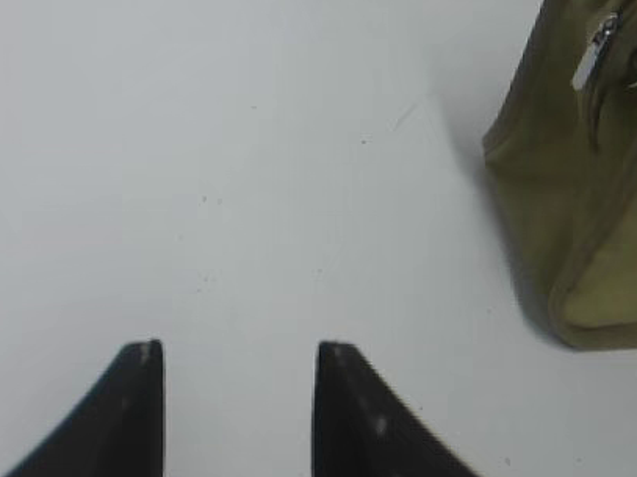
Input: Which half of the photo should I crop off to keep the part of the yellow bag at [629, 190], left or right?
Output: left
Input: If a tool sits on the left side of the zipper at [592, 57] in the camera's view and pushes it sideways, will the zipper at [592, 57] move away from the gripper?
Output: yes
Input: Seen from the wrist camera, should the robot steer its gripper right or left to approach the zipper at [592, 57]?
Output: right
